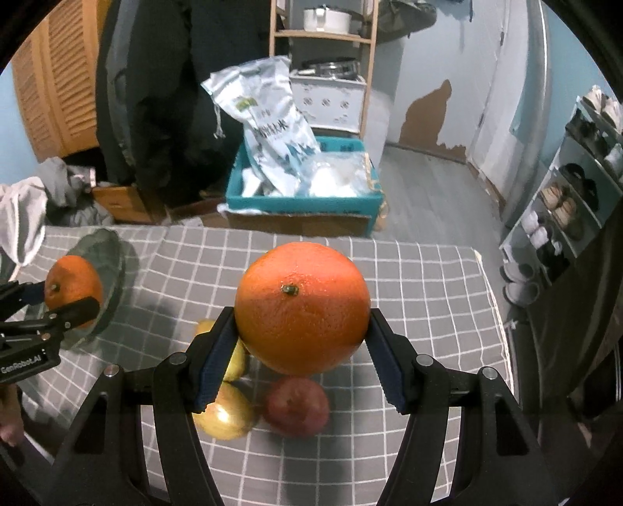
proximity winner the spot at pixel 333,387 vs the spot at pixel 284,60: The spot at pixel 333,387
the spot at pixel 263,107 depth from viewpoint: 484 mm
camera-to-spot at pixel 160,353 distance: 262 mm
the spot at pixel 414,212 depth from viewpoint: 1028 mm
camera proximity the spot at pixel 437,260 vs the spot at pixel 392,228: The spot at pixel 437,260
